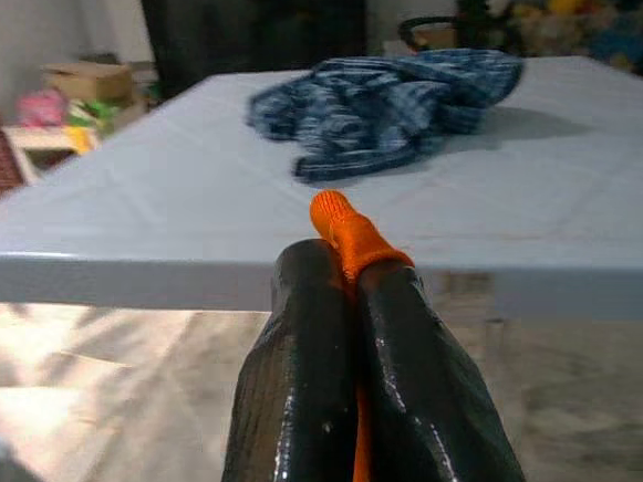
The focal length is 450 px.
Need depth of the surface at <394, 219> from the camera.
[a] 0.224 m [b] 0.148 m [c] 0.512 m [d] 0.338 m
=> d
Distance of the surface at <479, 310> from the lens?
[a] 0.287 m [b] 0.136 m [c] 0.030 m [d] 0.064 m
=> a
Depth reading at the surface at <385, 327>?
[a] 0.015 m [b] 0.041 m [c] 0.025 m [d] 0.067 m
=> d
Find the depth of the surface at <310, 354>.
[a] 0.135 m [b] 0.296 m [c] 0.061 m
=> c
What distance is the surface at <338, 254> from the camera at?
[a] 0.088 m [b] 0.139 m
=> a
From the surface at <385, 327>, how far is the surface at <338, 254>?
=> 0.024 m.
Along the optical axis, what's the offset from the surface at <136, 252> to the surface at <4, 203>?
[a] 0.048 m [b] 0.090 m
=> b
Next, the distance between the surface at <4, 203> and the surface at <136, 252>.
[a] 0.103 m [b] 0.186 m [c] 0.057 m
=> b
